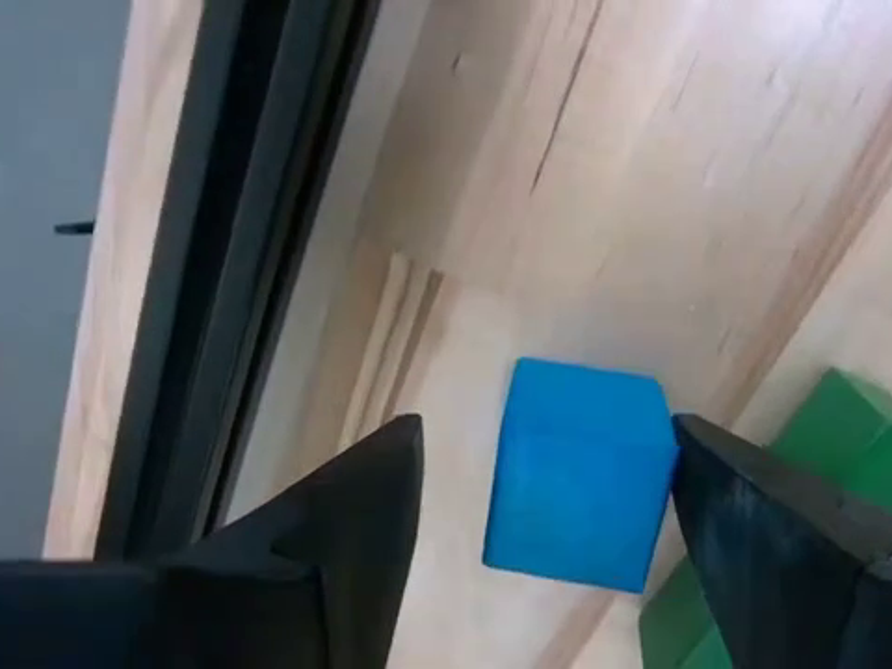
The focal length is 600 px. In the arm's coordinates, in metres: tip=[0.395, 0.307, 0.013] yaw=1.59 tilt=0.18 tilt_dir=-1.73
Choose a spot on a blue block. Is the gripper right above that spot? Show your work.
Blue block: at (578, 472)
Going straight down, the gripper lands at: (554, 444)
Error right in the picture ~ 0.005 m
Error up in the picture ~ 0.003 m
Picture right, in the arm's axes = (cos(yaw), sin(yaw)) = (cos(1.59), sin(1.59)) = (-0.019, 1.000)
Picture up, in the arm's axes = (-sin(yaw), cos(yaw)) = (-1.000, -0.019)
Move = error right * picture right + error up * picture up = 0.005 * (-0.019, 1.000) + 0.003 * (-1.000, -0.019) = (-0.003, 0.005) m
Target = tip + move = (0.395, 0.307) + (-0.003, 0.005) = (0.392, 0.312) m
Length of the move = sqrt((-0.003)**2 + 0.005**2) = 0.006 m
Lined up (within 0.02 m)? 0.006 < 0.02, so yes
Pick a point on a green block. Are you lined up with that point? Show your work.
Green block: at (857, 437)
Going straight down, the gripper lands at: (554, 444)
Error right in the picture ~ 0.052 m
Error up in the picture ~ 0.004 m
Picture right, in the arm's axes = (cos(yaw), sin(yaw)) = (cos(1.59), sin(1.59)) = (-0.019, 1.000)
Picture up, in the arm's axes = (-sin(yaw), cos(yaw)) = (-1.000, -0.019)
Move = error right * picture right + error up * picture up = 0.052 * (-0.019, 1.000) + 0.004 * (-1.000, -0.019) = (-0.005, 0.052) m
Target = tip + move = (0.395, 0.307) + (-0.005, 0.052) = (0.390, 0.359) m
Length of the move = sqrt((-0.005)**2 + 0.052**2) = 0.052 m
Lined up (within 0.02 m)? 0.052 >= 0.02, so no
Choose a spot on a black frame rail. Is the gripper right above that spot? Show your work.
Black frame rail: at (255, 244)
Going straight down, the gripper lands at: (554, 444)
Error right in the picture ~ -0.059 m
Error up in the picture ~ 0.034 m
Picture right, in the arm's axes = (cos(yaw), sin(yaw)) = (cos(1.59), sin(1.59)) = (-0.019, 1.000)
Picture up, in the arm's axes = (-sin(yaw), cos(yaw)) = (-1.000, -0.019)
Move = error right * picture right + error up * picture up = -0.059 * (-0.019, 1.000) + 0.034 * (-1.000, -0.019) = (-0.033, -0.060) m
Target = tip + move = (0.395, 0.307) + (-0.033, -0.060) = (0.362, 0.247) m
Length of the move = sqrt((-0.033)**2 + (-0.060)**2) = 0.068 m
Lined up (within 0.02 m)? 0.068 >= 0.02, so no
